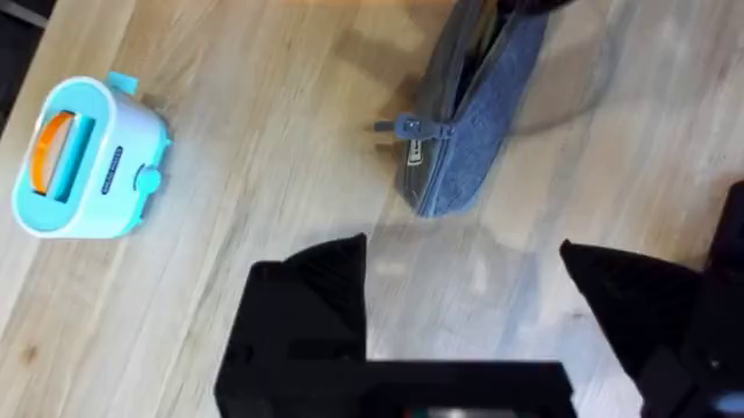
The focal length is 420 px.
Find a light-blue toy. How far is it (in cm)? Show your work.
Pixel: (81, 193)
Endpoints: (69, 237), (124, 75)
Apparent size = √((124 - 69)² + (237 - 75)²) = 171 px
Real size ≈ 14.7 cm
Depth = focal length · real size / apparent size = 420 · 14.7 / 171 = 36.1 cm
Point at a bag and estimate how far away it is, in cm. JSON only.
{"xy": [453, 131], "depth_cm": 31.1}
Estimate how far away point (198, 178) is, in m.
0.428
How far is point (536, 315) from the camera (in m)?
0.388
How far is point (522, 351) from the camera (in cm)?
38.7
